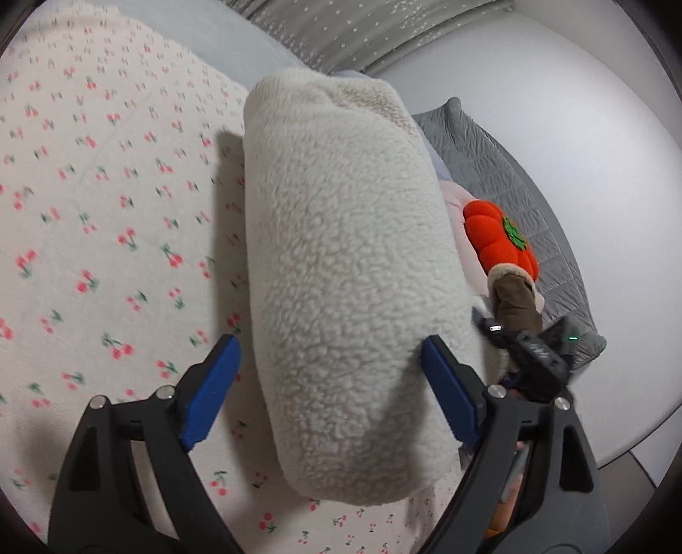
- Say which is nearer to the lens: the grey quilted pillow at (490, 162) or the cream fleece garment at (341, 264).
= cream fleece garment
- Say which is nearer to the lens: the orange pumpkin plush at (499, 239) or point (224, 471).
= point (224, 471)
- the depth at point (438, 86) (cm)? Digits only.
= 154.9
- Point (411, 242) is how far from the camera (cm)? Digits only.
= 12.5
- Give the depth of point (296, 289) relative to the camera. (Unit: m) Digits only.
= 0.118
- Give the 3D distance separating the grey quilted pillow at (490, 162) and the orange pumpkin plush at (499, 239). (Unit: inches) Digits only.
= 32.4
